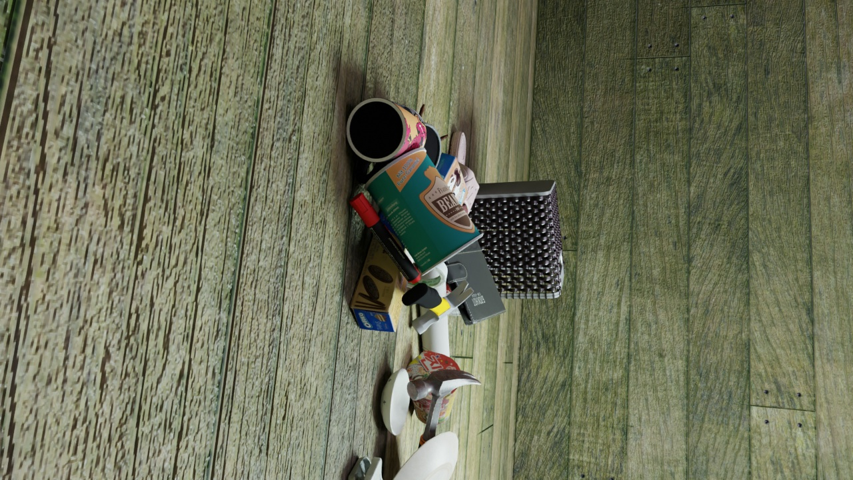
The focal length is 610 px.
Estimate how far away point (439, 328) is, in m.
1.14
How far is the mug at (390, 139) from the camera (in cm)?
83.1
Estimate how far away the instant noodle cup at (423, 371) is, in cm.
111.8
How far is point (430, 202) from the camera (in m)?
0.79
